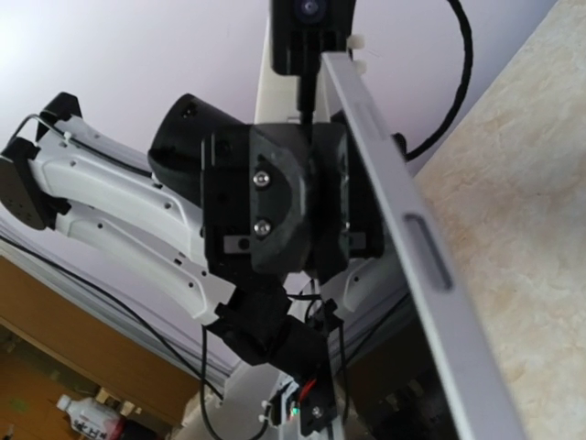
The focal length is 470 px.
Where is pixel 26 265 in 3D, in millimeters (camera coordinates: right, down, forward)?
(-430, 74, 703)

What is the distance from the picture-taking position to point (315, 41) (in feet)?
0.646

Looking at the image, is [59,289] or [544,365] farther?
[59,289]

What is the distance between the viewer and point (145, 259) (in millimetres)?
454

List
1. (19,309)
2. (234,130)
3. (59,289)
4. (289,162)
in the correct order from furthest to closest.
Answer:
(19,309), (59,289), (234,130), (289,162)

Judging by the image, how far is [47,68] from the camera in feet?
2.047

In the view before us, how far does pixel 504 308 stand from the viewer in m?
0.348

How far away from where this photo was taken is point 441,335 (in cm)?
5.1

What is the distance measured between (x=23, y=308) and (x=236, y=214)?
5.047ft

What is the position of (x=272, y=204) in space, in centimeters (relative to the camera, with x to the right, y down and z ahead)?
(-0.7, -0.6, 19.5)

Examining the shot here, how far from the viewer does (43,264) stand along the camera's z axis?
705 mm

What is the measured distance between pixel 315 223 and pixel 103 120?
0.605 metres

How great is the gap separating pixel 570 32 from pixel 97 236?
1.909ft

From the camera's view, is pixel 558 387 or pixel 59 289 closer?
pixel 558 387

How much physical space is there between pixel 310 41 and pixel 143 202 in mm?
220

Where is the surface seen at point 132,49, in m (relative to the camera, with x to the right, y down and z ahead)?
(-0.219, -0.240, 0.615)

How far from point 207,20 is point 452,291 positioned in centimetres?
62.6

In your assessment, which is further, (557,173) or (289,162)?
(557,173)

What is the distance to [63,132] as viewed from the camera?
37.7 centimetres

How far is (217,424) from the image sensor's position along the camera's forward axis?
28.12 inches

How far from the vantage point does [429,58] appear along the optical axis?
0.624m

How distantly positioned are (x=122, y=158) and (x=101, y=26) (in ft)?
1.114

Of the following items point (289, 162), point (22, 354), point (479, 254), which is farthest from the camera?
point (22, 354)
